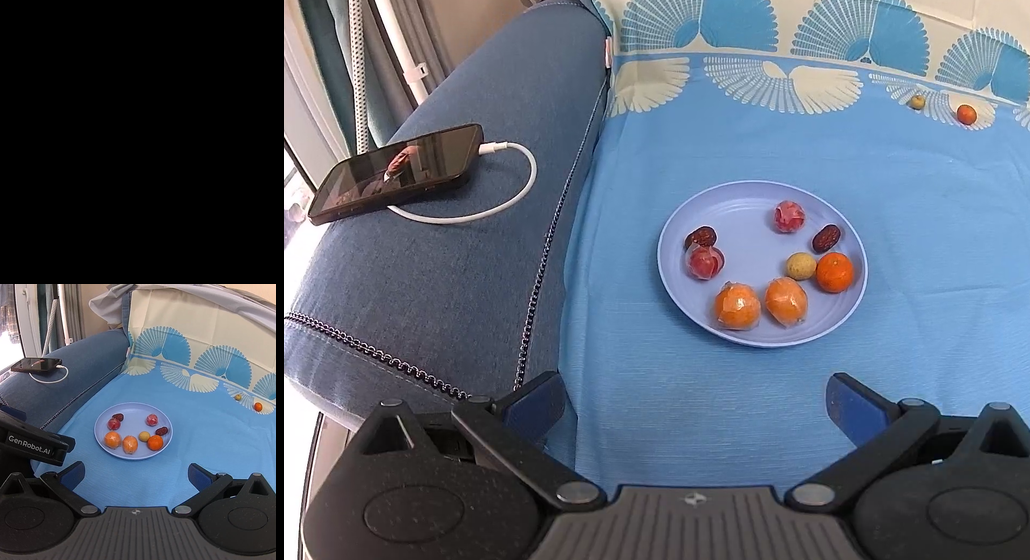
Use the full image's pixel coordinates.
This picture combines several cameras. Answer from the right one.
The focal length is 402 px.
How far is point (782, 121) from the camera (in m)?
0.548
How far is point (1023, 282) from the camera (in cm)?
36.2
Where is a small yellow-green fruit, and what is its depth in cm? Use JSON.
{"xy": [800, 265], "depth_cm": 36.5}
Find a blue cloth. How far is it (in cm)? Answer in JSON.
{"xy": [953, 220], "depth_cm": 42.4}
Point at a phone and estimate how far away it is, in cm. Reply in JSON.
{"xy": [396, 172], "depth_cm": 23.6}
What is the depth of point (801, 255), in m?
0.369
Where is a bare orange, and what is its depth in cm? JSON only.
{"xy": [834, 271], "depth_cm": 35.4}
